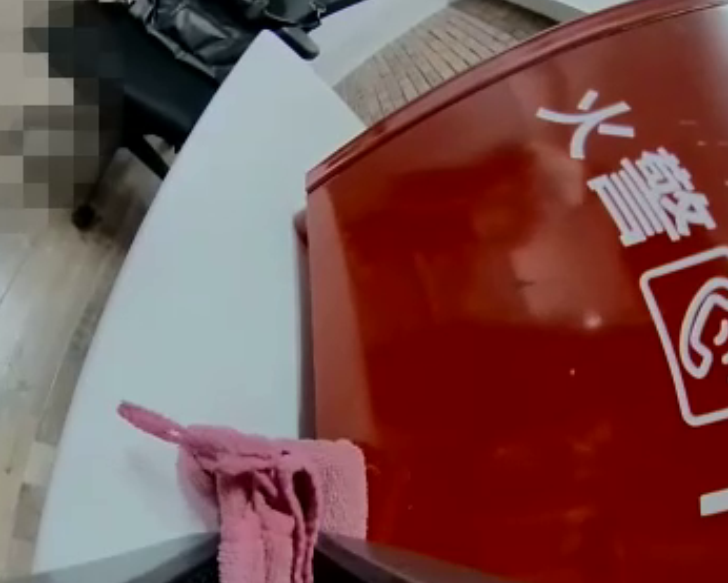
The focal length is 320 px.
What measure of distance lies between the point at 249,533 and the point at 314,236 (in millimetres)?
156

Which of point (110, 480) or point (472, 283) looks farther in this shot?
point (472, 283)

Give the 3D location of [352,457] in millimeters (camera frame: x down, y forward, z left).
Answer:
(62, 110, 2)

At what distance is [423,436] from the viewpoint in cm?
10.9

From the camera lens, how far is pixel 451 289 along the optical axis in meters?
0.129

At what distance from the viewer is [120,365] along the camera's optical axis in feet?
0.296

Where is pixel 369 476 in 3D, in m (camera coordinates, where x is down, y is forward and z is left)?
(0.071, 0.112, -0.005)

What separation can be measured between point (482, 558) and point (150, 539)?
112 millimetres

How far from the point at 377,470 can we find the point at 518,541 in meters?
0.056

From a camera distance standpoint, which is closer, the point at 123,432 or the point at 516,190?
the point at 123,432

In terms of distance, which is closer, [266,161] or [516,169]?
[516,169]

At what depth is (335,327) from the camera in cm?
15.3

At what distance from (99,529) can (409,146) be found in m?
0.214

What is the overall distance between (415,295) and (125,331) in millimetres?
117

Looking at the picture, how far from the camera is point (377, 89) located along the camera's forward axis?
1658 mm

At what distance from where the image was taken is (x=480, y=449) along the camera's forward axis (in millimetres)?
98

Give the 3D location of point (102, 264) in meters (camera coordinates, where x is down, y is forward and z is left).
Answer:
(-0.123, 0.737, 0.734)

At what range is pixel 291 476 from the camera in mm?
87

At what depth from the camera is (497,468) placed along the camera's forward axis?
0.304 ft

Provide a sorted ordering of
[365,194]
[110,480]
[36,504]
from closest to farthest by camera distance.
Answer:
[110,480] → [365,194] → [36,504]

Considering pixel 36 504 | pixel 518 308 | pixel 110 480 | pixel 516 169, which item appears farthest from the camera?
pixel 36 504

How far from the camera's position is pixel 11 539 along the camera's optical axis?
0.835ft
